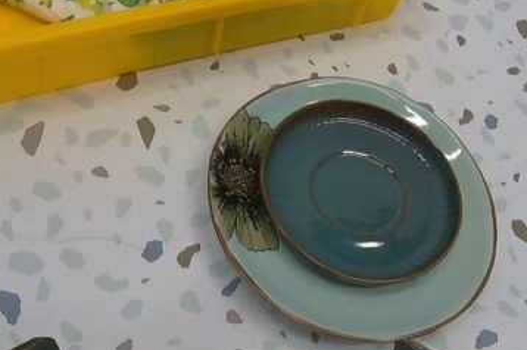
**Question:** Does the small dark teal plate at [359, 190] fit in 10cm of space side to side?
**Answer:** No

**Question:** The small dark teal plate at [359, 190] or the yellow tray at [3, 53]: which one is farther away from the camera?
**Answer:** The small dark teal plate

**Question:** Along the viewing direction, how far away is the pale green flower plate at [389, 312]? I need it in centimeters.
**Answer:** 34.8cm

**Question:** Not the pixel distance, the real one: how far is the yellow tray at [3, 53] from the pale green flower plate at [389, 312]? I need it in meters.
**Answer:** 0.273m

